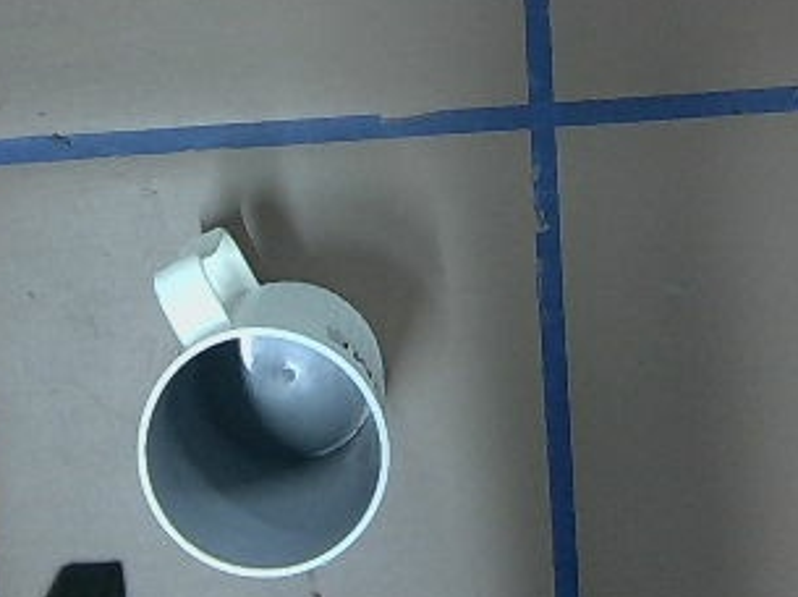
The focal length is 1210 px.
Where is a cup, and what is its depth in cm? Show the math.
Pixel: (262, 433)
Endpoints: (251, 574), (281, 282)
Span in pixels = √((281 − 251)² + (574 − 282)²) = 294 px
Actual span ≈ 11.2 cm
Distance from the camera = focal length × actual span / span in pixels = 1210 × 11.2 / 294 = 46.1 cm
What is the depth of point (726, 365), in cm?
49.0
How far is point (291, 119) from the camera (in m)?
0.478
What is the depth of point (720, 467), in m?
0.494
